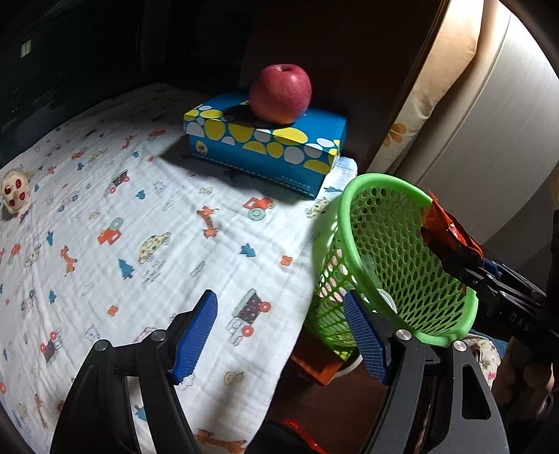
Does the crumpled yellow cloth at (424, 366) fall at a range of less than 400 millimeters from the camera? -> can't see any crumpled yellow cloth
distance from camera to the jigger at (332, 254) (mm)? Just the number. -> no jigger visible
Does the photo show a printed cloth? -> yep
